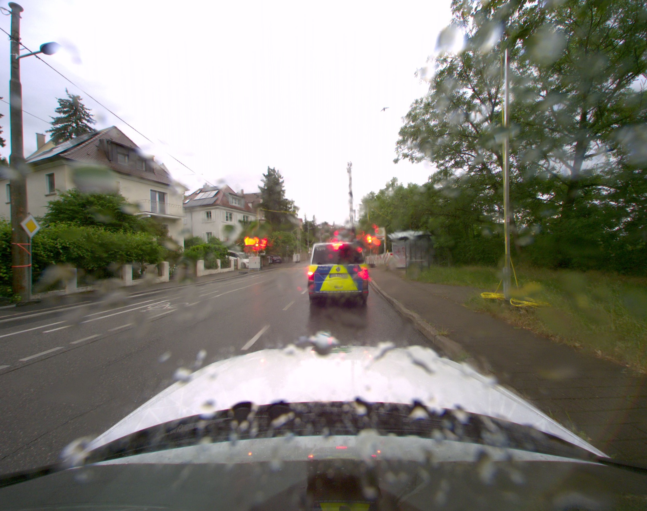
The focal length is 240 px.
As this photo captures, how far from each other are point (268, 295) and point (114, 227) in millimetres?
11612

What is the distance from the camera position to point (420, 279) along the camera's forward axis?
39.7 ft

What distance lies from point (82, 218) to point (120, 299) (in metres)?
8.27

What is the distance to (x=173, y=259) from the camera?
23.4 meters

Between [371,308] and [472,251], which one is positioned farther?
[472,251]

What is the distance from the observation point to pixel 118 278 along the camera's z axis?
11719 millimetres

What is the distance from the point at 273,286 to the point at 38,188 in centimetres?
2023

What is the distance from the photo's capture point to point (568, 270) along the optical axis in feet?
37.0

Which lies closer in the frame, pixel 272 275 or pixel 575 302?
pixel 575 302

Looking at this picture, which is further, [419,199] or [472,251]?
[472,251]

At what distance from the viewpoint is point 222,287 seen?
11.7 metres

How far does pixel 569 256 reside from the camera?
10.8 metres

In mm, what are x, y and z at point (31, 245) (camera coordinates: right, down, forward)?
(-9748, -280, 7967)

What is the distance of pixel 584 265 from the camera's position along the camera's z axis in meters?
10.6

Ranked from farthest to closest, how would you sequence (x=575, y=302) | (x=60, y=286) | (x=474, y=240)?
(x=474, y=240), (x=60, y=286), (x=575, y=302)

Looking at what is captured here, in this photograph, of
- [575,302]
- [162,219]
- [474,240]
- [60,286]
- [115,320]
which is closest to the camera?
[575,302]

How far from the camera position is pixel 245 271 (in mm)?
22024

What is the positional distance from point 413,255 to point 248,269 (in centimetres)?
1480

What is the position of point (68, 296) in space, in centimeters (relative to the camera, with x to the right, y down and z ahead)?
(-964, 154, 900)

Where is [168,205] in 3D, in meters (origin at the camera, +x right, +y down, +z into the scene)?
(-15.22, -4.60, 23.13)

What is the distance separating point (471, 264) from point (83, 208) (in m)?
24.7

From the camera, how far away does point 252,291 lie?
1065cm

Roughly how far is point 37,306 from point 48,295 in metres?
1.79
